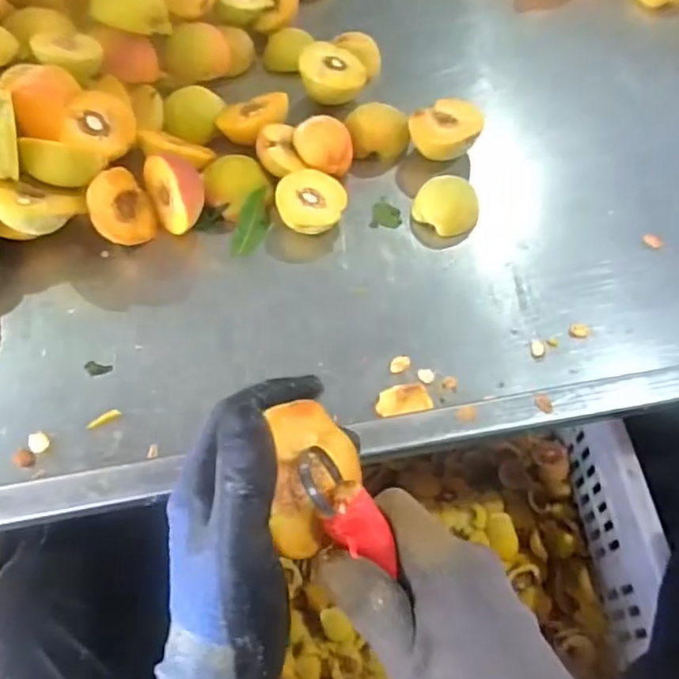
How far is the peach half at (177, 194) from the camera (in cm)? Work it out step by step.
Opposite edges: (154, 153), (187, 232)
Real size ≈ 6.9 cm
Apparent size = √((187 − 154)² + (232 − 153)²) = 86 px
Focal length ≈ 620 px
Distance = focal length × real size ÷ apparent size = 620 × 6.9 ÷ 86 = 49.7 cm
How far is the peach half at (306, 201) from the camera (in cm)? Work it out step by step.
Opposite edges: (275, 201), (347, 201)
Real size ≈ 6.0 cm
Apparent size = 347 − 275 = 72 px
Distance = focal length × real size ÷ apparent size = 620 × 6.0 ÷ 72 = 51.7 cm
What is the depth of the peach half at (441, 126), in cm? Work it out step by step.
Opposite edges: (407, 125), (484, 125)
Real size ≈ 6.7 cm
Apparent size = 484 − 407 = 77 px
Distance = focal length × real size ÷ apparent size = 620 × 6.7 ÷ 77 = 53.9 cm
